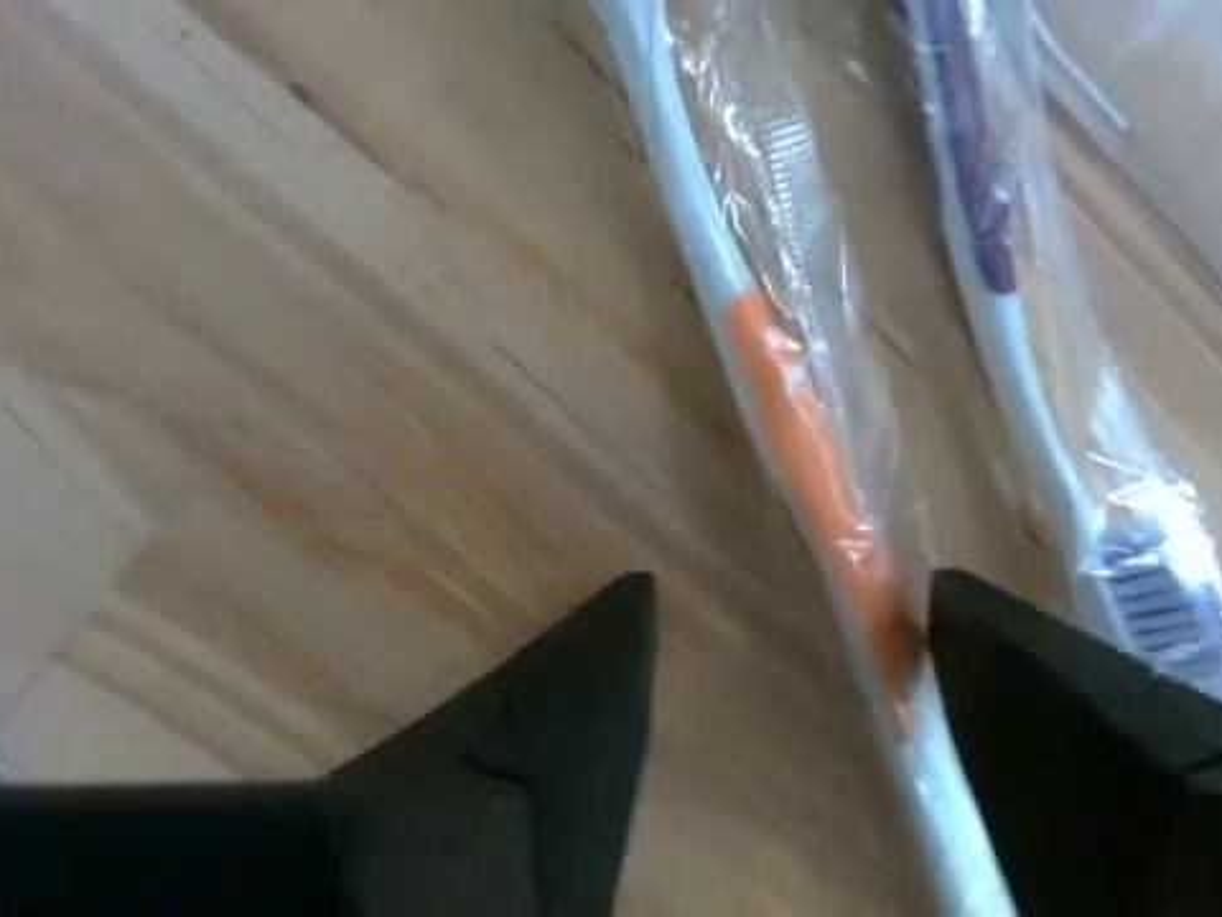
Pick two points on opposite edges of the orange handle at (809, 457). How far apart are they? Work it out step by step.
Physical size ≈ 5.4 cm
Edges: (741, 296), (908, 690)
Apparent size = √((908 - 741)² + (690 - 296)²) = 428 px
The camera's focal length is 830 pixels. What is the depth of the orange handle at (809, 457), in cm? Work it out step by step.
Distance from the camera = focal length × physical size / apparent size = 830 × 5.4 / 428 = 10.5 cm
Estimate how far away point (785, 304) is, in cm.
9.7
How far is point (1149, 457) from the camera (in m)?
0.11
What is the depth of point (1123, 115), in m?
0.10
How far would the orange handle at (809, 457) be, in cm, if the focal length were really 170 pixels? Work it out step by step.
Distance from the camera = focal length × physical size / apparent size = 170 × 5.4 / 428 = 2.1 cm
